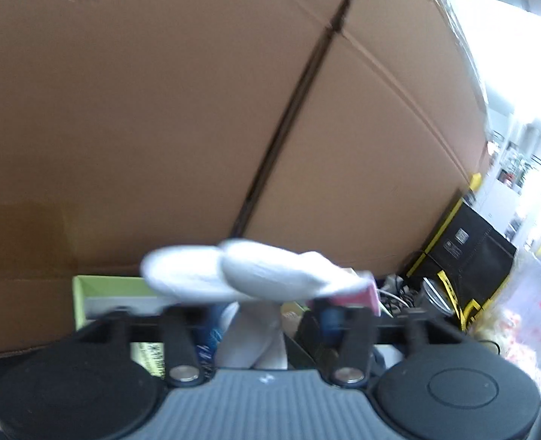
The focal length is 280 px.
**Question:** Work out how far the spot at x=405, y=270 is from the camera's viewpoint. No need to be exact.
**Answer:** 612 mm.

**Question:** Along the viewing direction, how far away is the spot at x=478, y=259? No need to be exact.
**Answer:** 502 mm.

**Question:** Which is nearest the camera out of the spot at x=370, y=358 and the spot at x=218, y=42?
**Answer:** The spot at x=370, y=358.

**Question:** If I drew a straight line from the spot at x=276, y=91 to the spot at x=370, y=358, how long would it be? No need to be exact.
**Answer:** 155 mm.

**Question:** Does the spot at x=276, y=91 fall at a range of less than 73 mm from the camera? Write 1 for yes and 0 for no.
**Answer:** 0

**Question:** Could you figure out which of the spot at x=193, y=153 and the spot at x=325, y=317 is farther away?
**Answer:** The spot at x=193, y=153.

